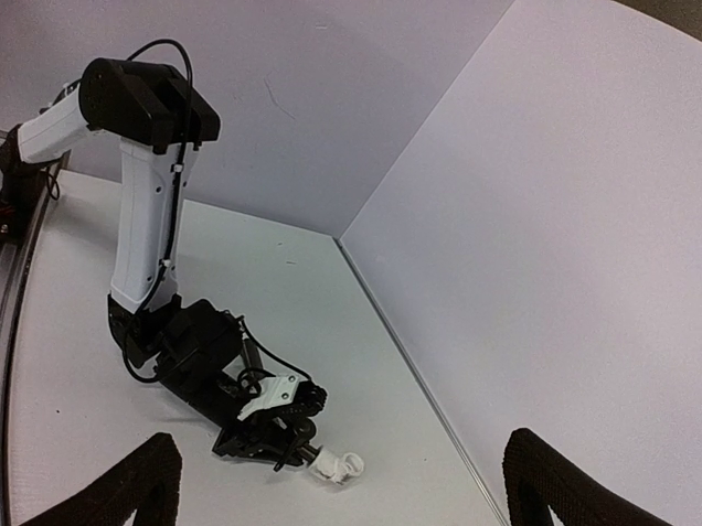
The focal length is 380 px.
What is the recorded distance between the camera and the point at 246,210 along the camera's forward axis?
91.2 cm

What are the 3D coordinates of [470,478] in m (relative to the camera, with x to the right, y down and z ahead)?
(0.224, 0.399, 0.607)

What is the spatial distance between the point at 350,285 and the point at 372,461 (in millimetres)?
458

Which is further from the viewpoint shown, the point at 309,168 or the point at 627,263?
the point at 309,168

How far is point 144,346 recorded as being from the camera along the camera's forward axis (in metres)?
0.37

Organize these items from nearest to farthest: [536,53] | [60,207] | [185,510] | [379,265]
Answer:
[185,510]
[60,207]
[536,53]
[379,265]

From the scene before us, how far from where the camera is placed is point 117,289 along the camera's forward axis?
353 millimetres

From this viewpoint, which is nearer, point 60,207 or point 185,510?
point 185,510

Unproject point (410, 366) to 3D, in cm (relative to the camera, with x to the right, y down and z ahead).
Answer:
(13.0, 22.8, 80.9)

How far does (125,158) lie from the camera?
0.30 meters

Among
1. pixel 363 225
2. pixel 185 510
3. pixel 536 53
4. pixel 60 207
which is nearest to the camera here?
pixel 185 510

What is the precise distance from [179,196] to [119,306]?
13.9 centimetres

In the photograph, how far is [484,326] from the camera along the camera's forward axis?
72.9 cm

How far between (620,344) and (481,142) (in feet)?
1.71

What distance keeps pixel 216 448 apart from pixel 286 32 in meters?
0.72

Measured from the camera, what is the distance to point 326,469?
0.41 metres

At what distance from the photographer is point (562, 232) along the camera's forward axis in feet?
2.09

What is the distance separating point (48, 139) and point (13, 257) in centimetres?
18.5

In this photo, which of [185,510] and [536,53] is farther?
[536,53]

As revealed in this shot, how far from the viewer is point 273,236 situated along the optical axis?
2.870 ft

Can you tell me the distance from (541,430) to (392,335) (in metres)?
0.40

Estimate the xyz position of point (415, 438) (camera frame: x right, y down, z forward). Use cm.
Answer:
(11.5, 31.0, 61.9)

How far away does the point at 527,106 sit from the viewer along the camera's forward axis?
720 millimetres
